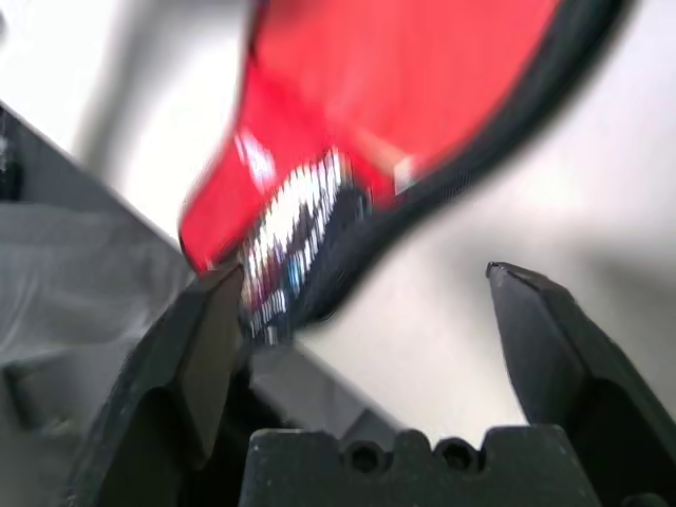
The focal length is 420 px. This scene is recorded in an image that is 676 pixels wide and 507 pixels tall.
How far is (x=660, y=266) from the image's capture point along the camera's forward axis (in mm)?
136

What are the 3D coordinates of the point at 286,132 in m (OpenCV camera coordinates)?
(-0.023, -0.062, 0.215)

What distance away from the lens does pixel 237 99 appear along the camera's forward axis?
0.847 feet

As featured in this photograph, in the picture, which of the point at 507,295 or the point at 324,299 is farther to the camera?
the point at 324,299

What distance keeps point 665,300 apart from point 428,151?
0.325 ft

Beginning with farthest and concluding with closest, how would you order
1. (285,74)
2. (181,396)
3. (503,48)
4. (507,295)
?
(285,74), (503,48), (507,295), (181,396)

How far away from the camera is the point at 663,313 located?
0.14m

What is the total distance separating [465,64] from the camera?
0.17 meters

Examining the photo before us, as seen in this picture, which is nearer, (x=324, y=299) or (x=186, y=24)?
(x=324, y=299)

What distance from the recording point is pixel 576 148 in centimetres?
15.0

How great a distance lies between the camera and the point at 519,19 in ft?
0.51

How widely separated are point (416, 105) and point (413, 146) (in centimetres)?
1.8

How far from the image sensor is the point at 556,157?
15.4cm

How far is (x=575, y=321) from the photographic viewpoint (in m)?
0.09

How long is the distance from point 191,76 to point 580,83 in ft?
0.79

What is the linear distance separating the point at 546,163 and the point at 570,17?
5.0 centimetres

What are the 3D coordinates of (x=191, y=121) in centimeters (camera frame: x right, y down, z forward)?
(-9.7, -9.1, 28.7)

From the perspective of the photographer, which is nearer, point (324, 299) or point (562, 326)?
point (562, 326)

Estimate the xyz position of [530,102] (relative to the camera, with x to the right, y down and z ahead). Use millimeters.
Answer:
(74, -56, 154)

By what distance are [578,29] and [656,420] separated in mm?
136

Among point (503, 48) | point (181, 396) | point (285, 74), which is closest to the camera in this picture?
point (181, 396)

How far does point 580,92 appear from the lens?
149mm

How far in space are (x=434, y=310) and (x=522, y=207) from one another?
0.06 m
